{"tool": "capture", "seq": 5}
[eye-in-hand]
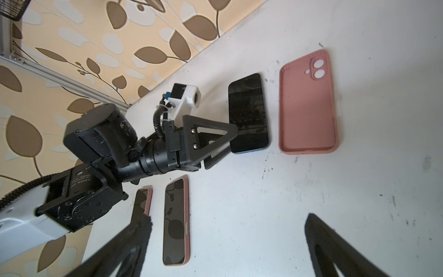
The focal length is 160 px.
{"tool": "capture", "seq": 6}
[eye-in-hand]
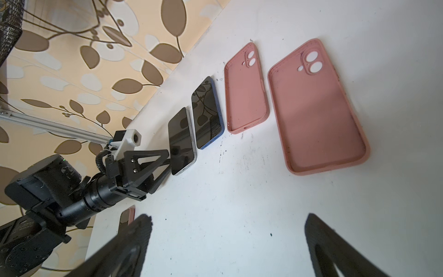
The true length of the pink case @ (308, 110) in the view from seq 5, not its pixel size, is 155 millimetres.
